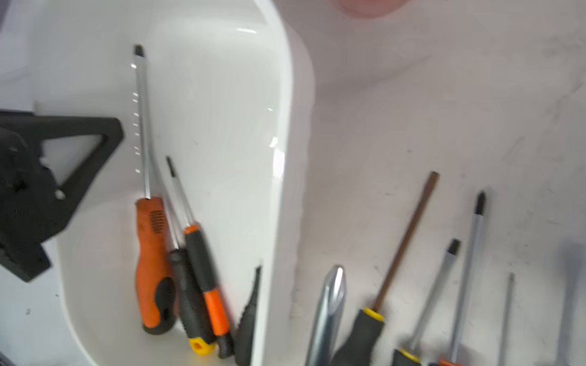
Prompt: Say how far the storage box at pixel (292, 117) is from the screwdriver at pixel (326, 320).
[A] 5 cm [B] 9 cm
Response: B

Prompt: Let me know the depth of the storage box at pixel (292, 117).
[A] 10 cm [B] 35 cm [C] 23 cm [D] 15 cm
Response: D

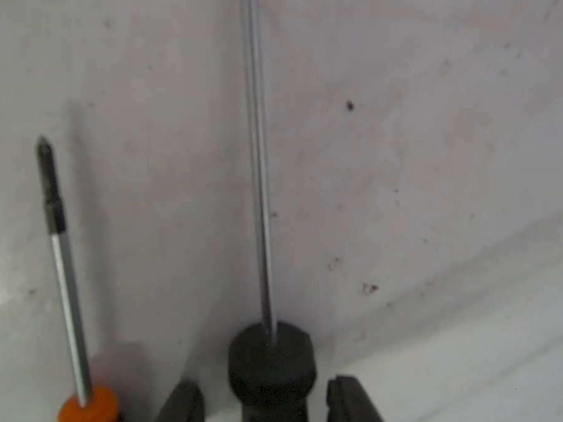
Prompt: Say how far the surface at (507, 159) is from the black-handled screwdriver at pixel (258, 160).
[A] 6 cm [B] 3 cm [C] 2 cm [D] 1 cm
Response: A

Prompt: Let me know the depth of the black-handled screwdriver at pixel (258, 160).
[A] 8 cm [B] 17 cm [C] 4 cm [D] 38 cm
Response: A

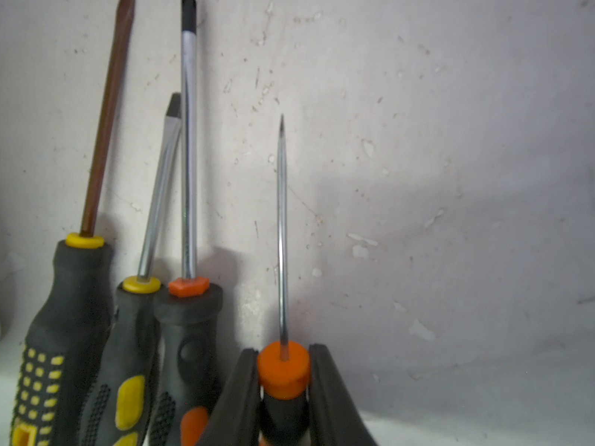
Prompt: Say how far the screwdrivers at pixel (137, 329) is from the surface at (571, 384).
[A] 10 cm [B] 16 cm
Response: B

Prompt: Let me know the depth of the screwdrivers at pixel (137, 329).
[A] 10 cm [B] 2 cm [C] 5 cm [D] 1 cm
Response: A

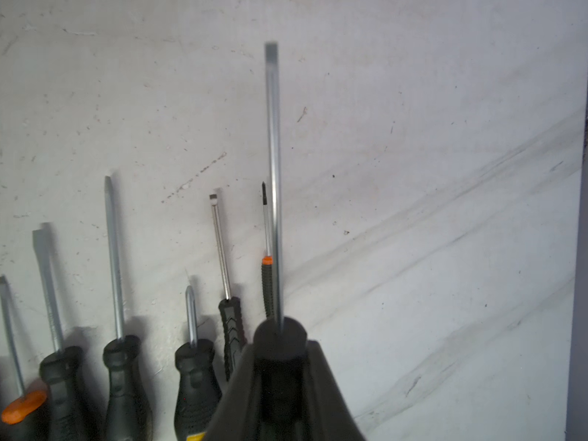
Prompt: Say how far the surface at (266, 402) is from the surface at (435, 209).
[A] 20 cm [B] 10 cm
Response: A

Prompt: Let me know the depth of the surface at (435, 209).
[A] 179 cm [B] 43 cm [C] 21 cm [D] 88 cm
Response: C

